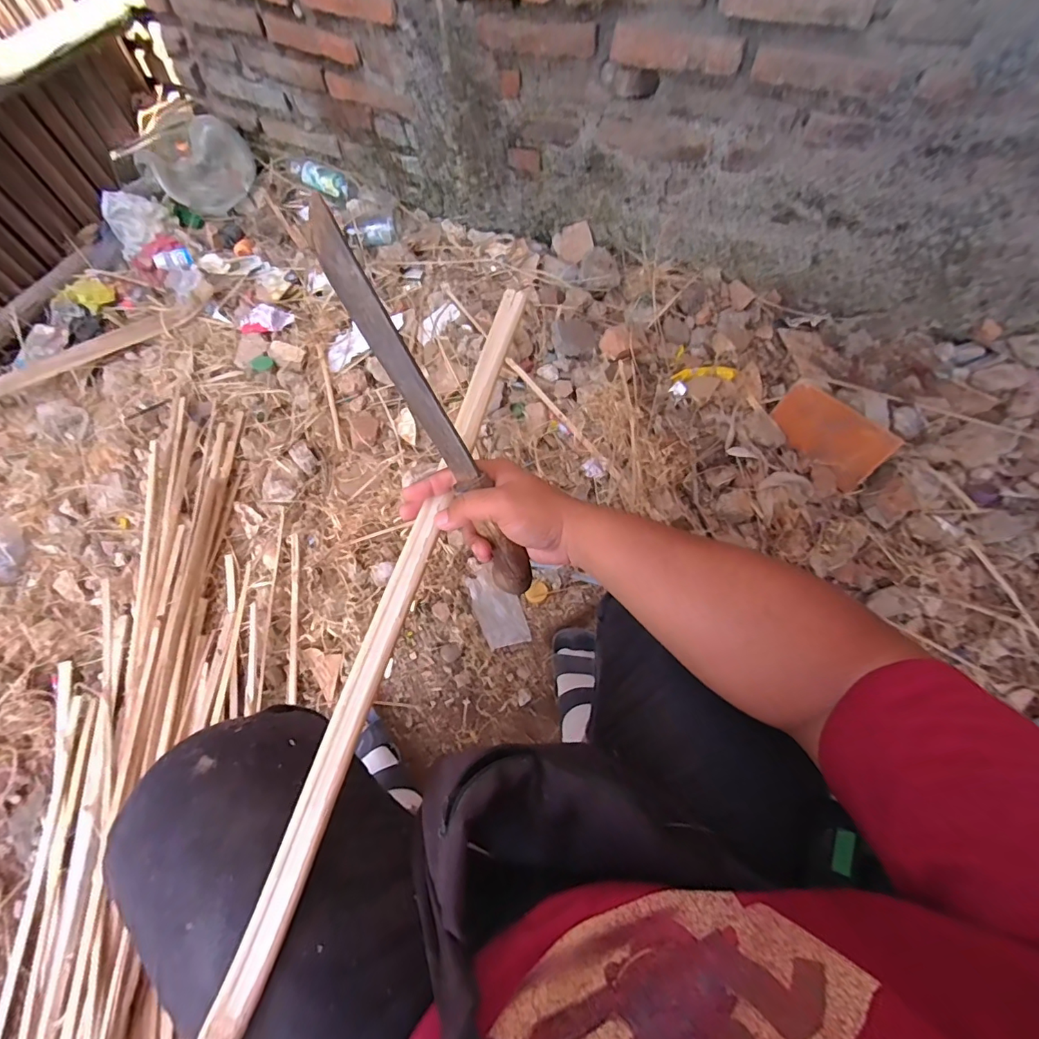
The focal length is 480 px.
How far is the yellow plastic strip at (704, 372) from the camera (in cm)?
98.1
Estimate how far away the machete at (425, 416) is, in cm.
37.9
